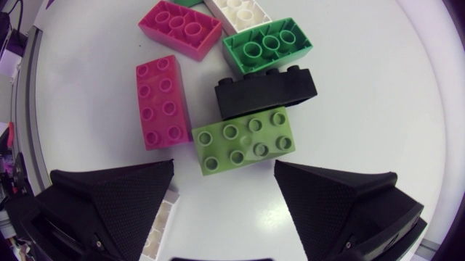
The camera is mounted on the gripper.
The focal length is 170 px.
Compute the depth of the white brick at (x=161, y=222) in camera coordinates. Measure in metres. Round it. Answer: 0.09 m
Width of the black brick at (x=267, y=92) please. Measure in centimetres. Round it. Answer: 2 cm
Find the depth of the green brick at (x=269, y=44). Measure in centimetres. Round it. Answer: 11 cm
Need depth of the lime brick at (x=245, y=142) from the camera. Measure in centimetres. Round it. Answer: 10 cm
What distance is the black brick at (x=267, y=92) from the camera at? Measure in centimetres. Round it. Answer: 9 cm
